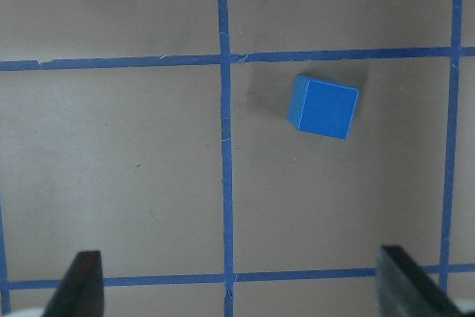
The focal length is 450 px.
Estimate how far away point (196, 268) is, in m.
0.491
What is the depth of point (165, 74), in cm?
46.2
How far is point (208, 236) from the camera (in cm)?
48.7
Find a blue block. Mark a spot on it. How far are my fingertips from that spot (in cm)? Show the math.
Where the fingertips would meet: at (236, 258), depth ~ 16.0 cm
Blue block: at (322, 107), depth ~ 41.9 cm
Ahead = object depth - fingertip depth = 41.9 - 16.0 = 25.9 cm
Right of the fingertips ~ 9.9 cm
Down from the fingertips ~ -4.6 cm
Distance = sqrt(ahead**2 + right**2 + down**2) = sqrt(25.9**2 + 9.9**2 + (-4.6)**2) = 28.1 cm
